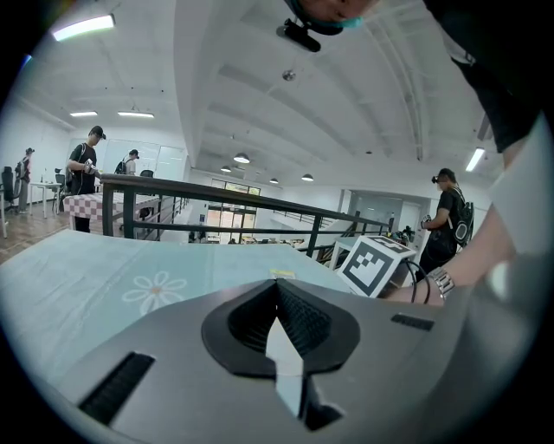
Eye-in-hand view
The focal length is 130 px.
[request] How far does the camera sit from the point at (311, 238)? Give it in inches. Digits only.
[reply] 49.1
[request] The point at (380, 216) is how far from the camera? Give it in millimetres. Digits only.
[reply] 4893
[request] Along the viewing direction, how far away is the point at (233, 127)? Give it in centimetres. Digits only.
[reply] 373.8
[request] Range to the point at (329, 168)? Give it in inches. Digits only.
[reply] 218.2
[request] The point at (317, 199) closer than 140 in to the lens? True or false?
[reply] false
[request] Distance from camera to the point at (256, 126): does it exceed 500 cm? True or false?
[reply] false
